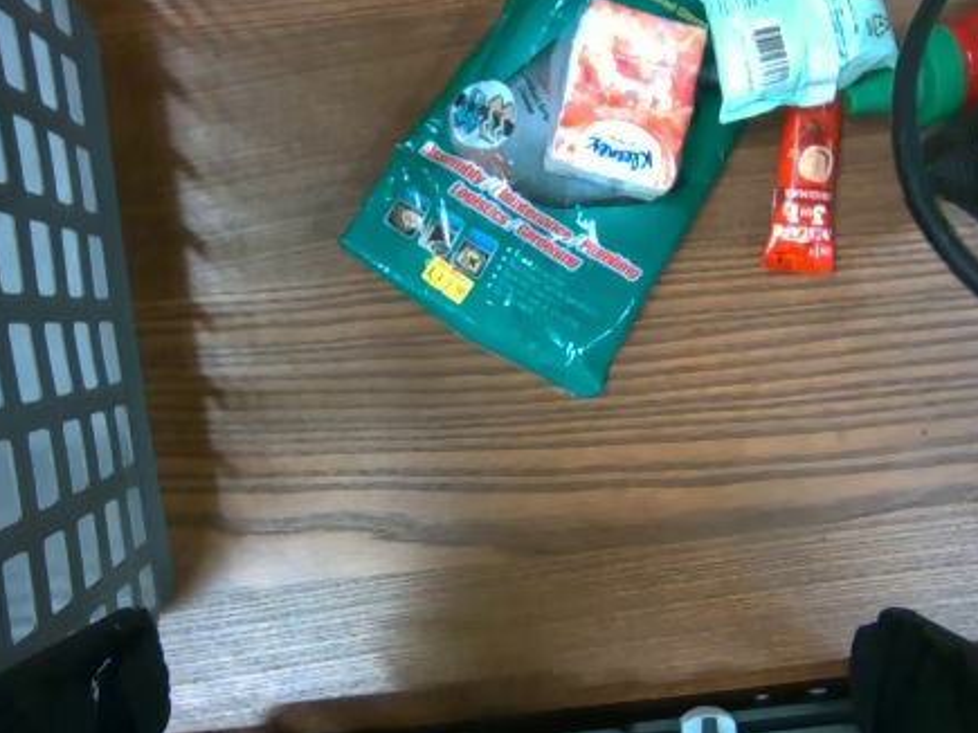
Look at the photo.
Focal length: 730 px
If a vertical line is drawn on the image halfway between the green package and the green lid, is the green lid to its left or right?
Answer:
Right.
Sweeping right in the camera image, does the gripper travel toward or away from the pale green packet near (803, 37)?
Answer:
Toward.
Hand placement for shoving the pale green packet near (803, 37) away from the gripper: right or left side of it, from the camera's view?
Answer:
Left.
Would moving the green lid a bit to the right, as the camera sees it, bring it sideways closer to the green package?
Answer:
No.
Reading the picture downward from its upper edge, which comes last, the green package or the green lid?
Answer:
The green package.
